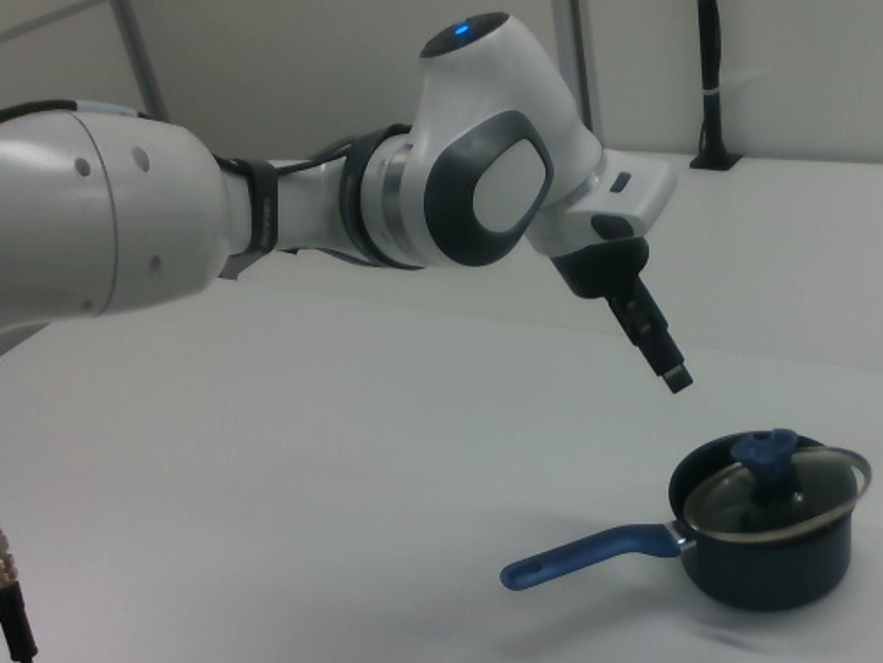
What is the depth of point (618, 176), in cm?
79.8
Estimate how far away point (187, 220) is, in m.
0.567
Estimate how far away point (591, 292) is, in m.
0.858
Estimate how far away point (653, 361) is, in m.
0.870
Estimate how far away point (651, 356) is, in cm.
86.5
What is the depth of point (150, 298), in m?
0.578
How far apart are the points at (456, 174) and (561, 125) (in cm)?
10.7
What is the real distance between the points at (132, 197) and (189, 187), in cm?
3.3
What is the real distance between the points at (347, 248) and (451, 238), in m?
0.112
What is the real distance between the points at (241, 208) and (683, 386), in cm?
39.7
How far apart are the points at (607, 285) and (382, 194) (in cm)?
20.5
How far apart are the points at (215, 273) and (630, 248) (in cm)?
34.9
